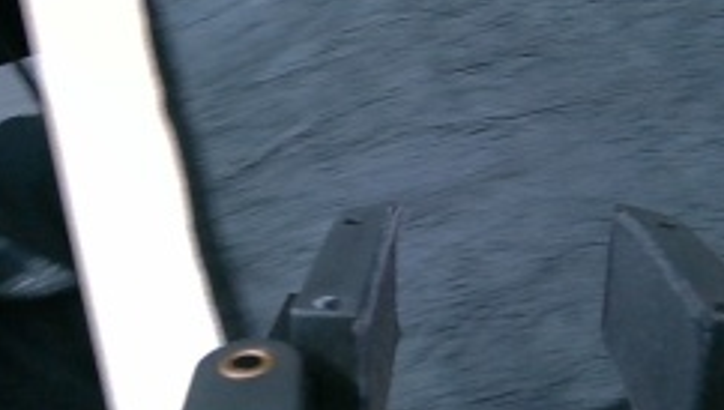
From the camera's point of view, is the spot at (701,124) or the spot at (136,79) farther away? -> spot at (136,79)
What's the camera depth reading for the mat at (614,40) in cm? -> 20.6
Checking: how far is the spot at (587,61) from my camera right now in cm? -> 20.4
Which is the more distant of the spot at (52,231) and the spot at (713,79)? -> spot at (52,231)
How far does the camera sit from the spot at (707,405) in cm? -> 6.9
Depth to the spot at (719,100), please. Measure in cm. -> 17.9
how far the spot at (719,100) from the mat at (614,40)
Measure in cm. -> 4.1
